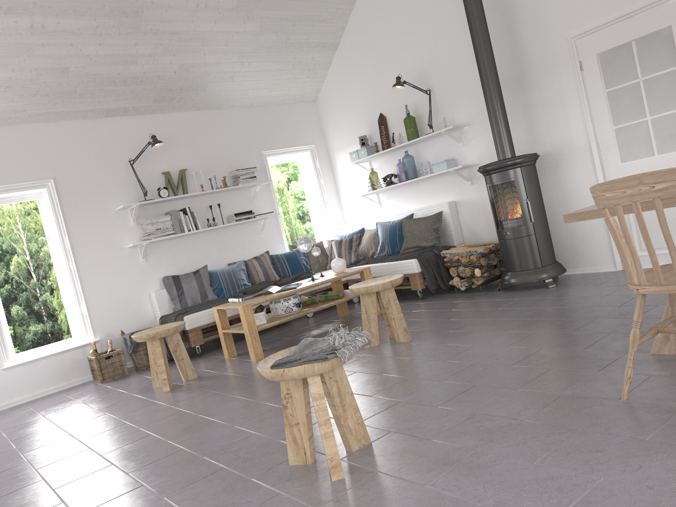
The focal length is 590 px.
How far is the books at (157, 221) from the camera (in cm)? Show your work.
Edge pixels: (139, 223), (170, 218)
Physical size: about 33.3 cm
Size in the image = sqrt((170 - 139)^2 + (223 - 218)^2) = 31 px
Depth = focal length * physical size / size in the image = 590 * 33.3 / 31 = 633.8 cm
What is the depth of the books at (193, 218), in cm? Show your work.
Edge pixels: (190, 209), (196, 230)
Physical size: about 24.7 cm
Size in the image = sqrt((196 - 190)^2 + (230 - 209)^2) = 22 px
Depth = focal length * physical size / size in the image = 590 * 24.7 / 22 = 662.4 cm
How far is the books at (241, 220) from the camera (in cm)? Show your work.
Edge pixels: (228, 221), (254, 218)
Physical size: about 32.1 cm
Size in the image = sqrt((254 - 228)^2 + (221 - 218)^2) = 26 px
Depth = focal length * physical size / size in the image = 590 * 32.1 / 26 = 728.4 cm
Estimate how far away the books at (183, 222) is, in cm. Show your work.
Edge pixels: (180, 211), (185, 233)
Physical size: about 24.3 cm
Size in the image = sqrt((185 - 180)^2 + (233 - 211)^2) = 23 px
Depth = focal length * physical size / size in the image = 590 * 24.3 / 23 = 623.3 cm
